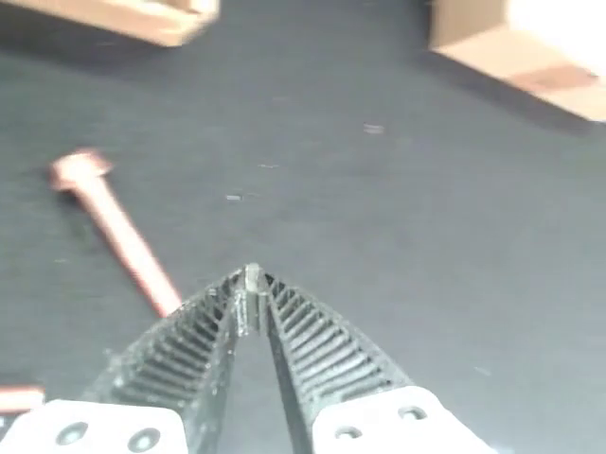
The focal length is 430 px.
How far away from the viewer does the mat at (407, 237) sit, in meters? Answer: 0.248m
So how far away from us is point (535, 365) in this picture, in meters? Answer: 0.302m
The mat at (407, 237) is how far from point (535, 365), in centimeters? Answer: 14.8cm
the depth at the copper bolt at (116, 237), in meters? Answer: 0.177m
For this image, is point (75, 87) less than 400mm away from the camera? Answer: Yes
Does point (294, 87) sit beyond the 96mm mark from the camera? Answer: Yes
